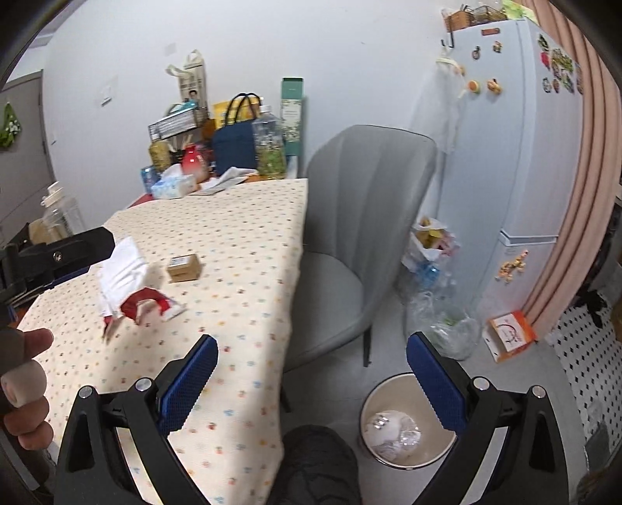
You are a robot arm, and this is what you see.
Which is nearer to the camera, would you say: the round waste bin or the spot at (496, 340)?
the round waste bin
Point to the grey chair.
(358, 232)
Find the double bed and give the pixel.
no double bed visible
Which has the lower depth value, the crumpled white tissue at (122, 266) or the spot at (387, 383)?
the crumpled white tissue at (122, 266)
